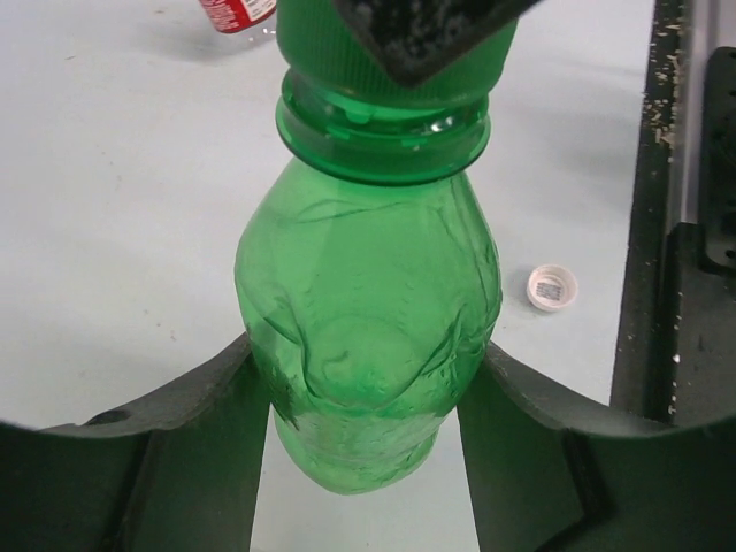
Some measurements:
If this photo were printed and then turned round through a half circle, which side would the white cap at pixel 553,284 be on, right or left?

left

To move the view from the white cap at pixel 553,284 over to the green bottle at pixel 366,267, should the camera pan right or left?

left

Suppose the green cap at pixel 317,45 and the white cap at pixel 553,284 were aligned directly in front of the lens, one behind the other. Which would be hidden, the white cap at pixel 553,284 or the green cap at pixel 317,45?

the white cap

